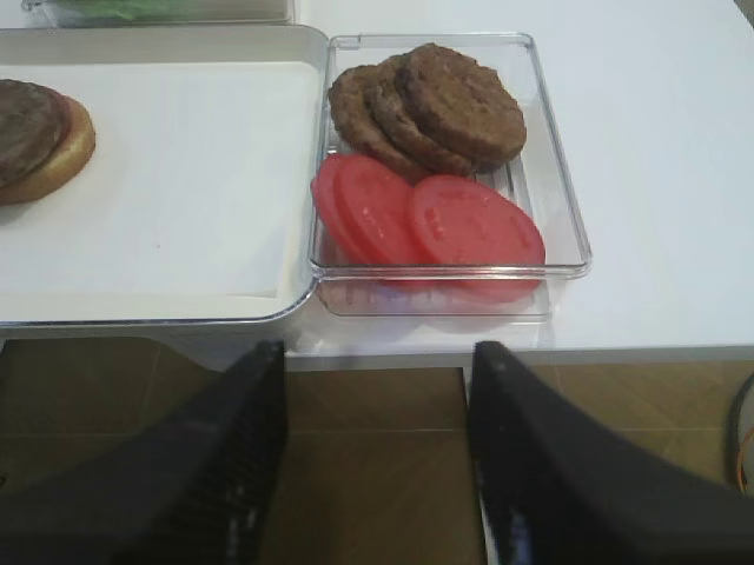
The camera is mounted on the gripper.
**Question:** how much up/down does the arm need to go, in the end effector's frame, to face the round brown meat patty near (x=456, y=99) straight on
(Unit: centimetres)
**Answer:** up 3.4 cm

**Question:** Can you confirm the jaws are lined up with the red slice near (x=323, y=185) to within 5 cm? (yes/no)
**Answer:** yes

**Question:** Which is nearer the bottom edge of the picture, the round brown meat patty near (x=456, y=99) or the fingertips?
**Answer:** the fingertips

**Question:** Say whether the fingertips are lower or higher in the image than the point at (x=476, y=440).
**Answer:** higher

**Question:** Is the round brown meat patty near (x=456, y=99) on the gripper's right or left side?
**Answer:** right

